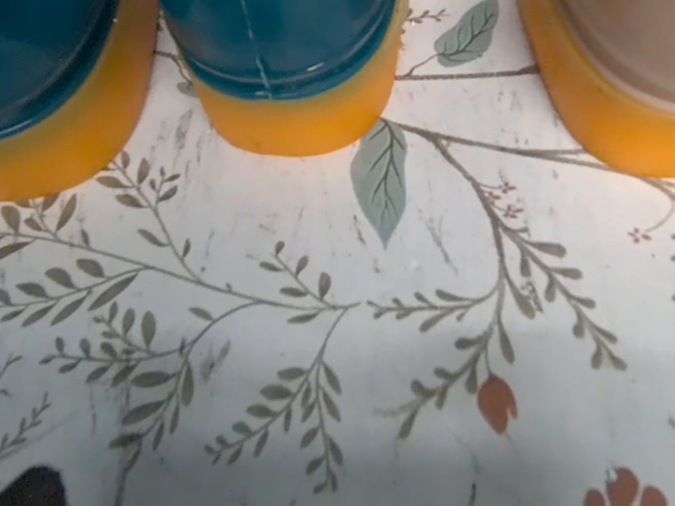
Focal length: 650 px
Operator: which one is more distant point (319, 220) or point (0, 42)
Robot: Point (319, 220).
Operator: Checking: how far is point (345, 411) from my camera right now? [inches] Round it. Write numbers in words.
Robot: Six inches.
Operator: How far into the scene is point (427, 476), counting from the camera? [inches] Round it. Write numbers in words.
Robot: Five inches.
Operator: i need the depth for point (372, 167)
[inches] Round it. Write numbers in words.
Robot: Seven inches.
